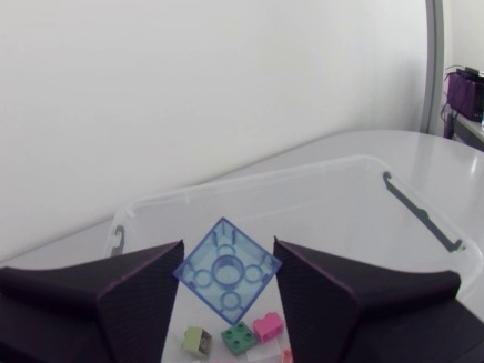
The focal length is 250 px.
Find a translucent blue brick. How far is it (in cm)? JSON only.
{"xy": [227, 272], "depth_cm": 9.1}
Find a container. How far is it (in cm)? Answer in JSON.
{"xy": [249, 184], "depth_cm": 24.6}
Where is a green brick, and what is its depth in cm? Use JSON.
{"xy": [239, 338], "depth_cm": 24.9}
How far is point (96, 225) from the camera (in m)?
0.502
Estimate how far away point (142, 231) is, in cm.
23.9
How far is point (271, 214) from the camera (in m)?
0.260
